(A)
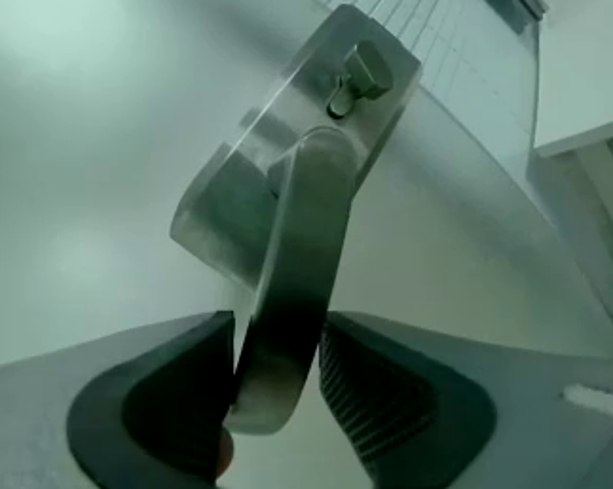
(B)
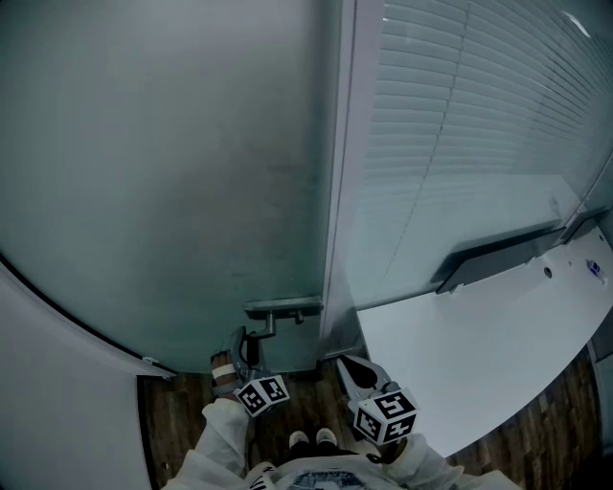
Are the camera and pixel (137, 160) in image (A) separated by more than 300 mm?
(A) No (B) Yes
A
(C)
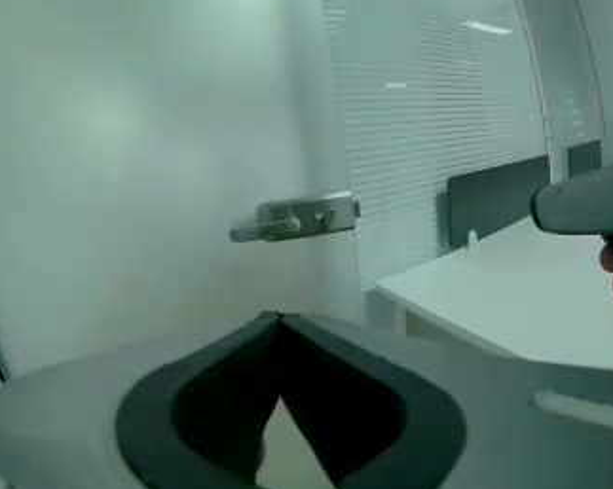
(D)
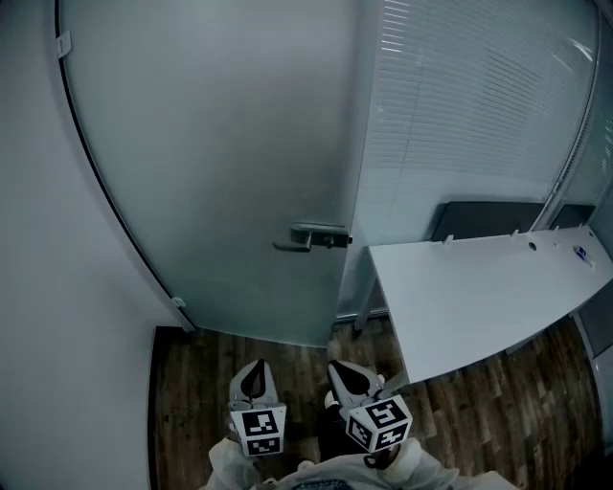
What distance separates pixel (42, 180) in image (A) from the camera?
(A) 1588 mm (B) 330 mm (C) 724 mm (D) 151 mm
D
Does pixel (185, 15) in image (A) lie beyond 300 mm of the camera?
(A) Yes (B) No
B
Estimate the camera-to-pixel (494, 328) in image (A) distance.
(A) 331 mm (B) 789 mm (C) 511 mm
A
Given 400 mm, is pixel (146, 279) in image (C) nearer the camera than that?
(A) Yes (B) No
B
